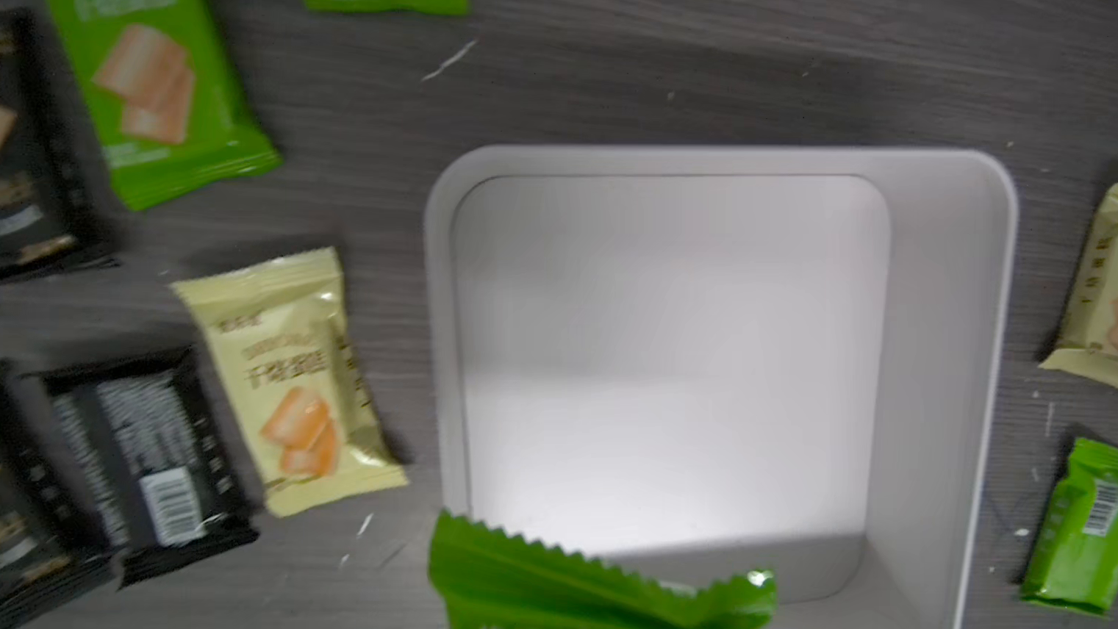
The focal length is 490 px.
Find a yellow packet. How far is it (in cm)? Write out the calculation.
Position in the image: (270, 314)
Edges: (252, 266), (326, 502)
Apparent span = sqrt((326 - 252)**2 + (502 - 266)**2) = 247 px
Real span ~ 8.7 cm
Distance = focal length * real span / apparent span = 490 * 8.7 / 247 = 17.3 cm
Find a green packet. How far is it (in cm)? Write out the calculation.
Position in the image: (182, 137)
Edges: (80, 86), (217, 36)
Apparent span = sqrt((217 - 80)**2 + (86 - 36)**2) = 146 px
Real span ~ 4.5 cm
Distance = focal length * real span / apparent span = 490 * 4.5 / 146 = 15.1 cm
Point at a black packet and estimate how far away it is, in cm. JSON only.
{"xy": [35, 562], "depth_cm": 18.0}
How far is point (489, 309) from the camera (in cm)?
19.2
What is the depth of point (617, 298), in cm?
19.4
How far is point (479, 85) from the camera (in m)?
0.18
